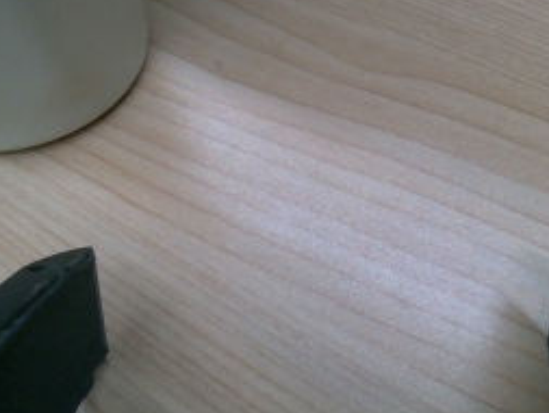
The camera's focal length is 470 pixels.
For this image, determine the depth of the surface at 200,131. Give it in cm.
12.3

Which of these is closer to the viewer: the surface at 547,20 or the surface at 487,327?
surface at 487,327

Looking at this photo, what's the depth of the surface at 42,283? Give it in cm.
6.7

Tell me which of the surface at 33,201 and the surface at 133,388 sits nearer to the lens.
surface at 133,388

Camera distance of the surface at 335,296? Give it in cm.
10.0

